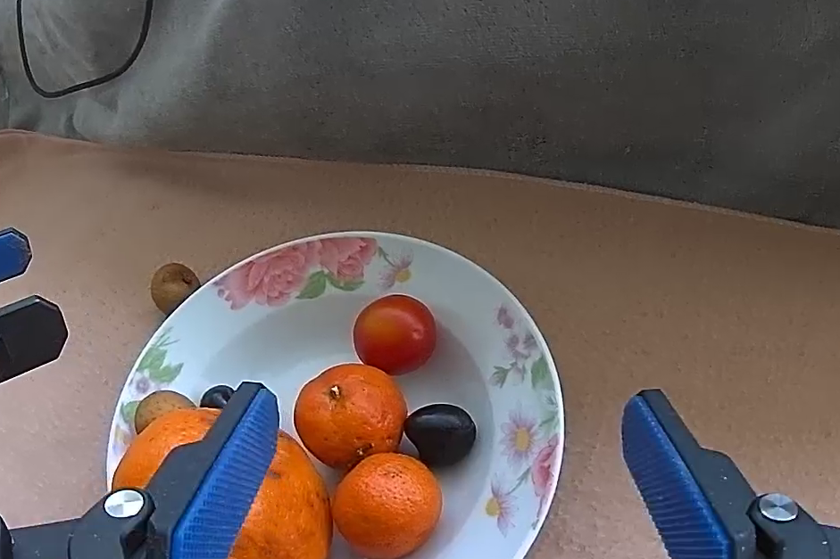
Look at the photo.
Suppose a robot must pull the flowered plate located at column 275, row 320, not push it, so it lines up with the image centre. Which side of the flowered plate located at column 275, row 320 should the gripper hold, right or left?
Right.
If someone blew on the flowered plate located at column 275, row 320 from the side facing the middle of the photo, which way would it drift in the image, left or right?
Left.
